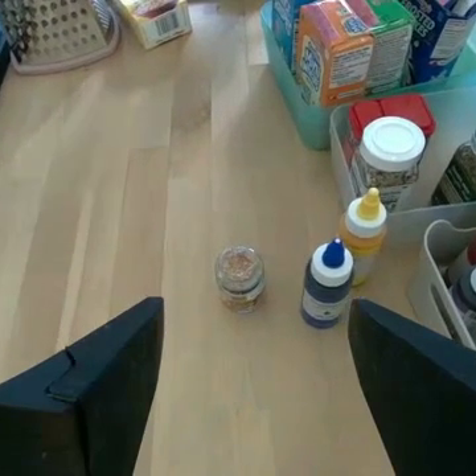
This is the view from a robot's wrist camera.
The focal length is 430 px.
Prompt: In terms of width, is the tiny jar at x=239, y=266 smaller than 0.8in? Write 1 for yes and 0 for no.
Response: 0

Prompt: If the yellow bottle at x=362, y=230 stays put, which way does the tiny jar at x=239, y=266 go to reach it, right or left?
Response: right

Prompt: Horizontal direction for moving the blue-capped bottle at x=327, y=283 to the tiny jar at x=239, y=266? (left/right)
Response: left

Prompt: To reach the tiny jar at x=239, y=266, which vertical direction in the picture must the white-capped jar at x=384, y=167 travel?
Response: down

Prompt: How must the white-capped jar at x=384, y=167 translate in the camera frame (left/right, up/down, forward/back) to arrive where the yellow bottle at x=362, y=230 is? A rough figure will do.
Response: left: 1in / down: 2in / back: 0in

